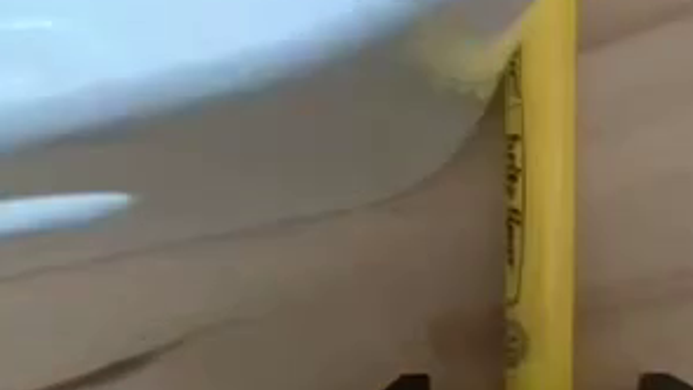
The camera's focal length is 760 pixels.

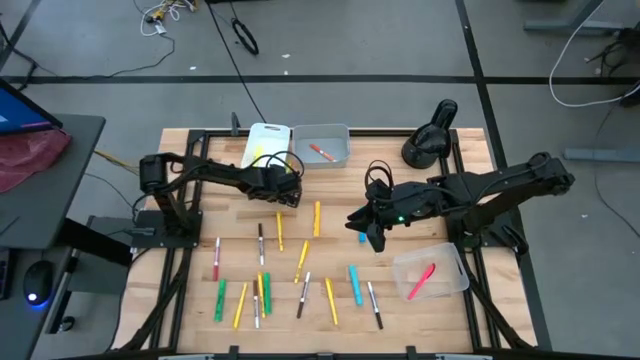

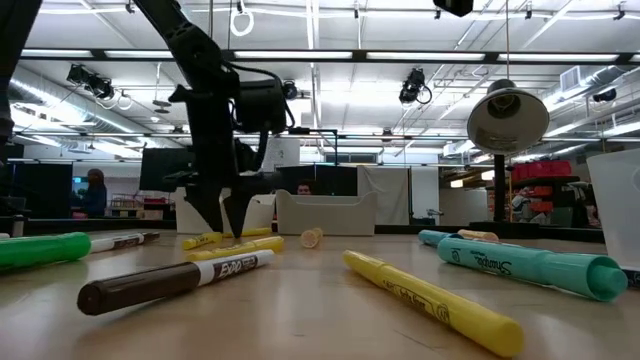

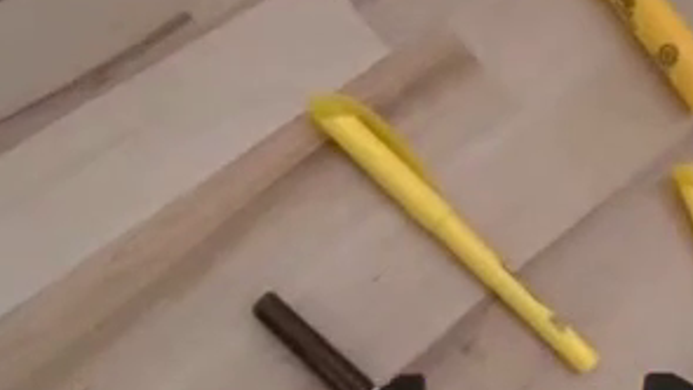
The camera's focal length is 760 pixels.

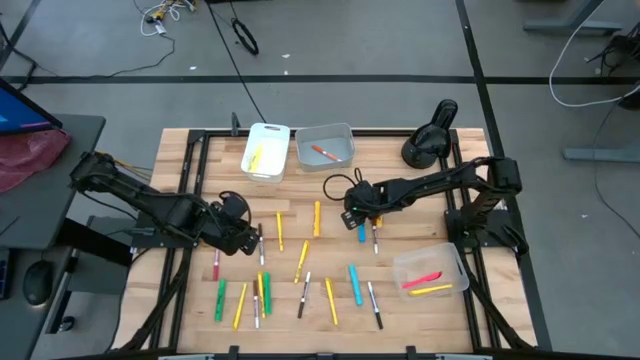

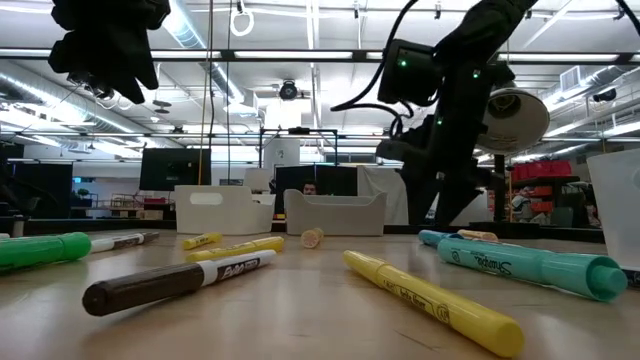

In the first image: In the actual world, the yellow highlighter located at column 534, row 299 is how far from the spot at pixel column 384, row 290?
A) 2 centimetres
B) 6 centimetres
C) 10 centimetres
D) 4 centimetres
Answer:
A
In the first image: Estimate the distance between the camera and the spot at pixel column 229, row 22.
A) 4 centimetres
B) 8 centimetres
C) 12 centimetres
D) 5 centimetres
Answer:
C
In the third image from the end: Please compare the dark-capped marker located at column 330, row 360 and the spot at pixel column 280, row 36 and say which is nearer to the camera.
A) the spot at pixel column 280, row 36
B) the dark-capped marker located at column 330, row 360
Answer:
B
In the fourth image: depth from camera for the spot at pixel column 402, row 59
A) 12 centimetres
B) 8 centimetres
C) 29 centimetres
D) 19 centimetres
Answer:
C
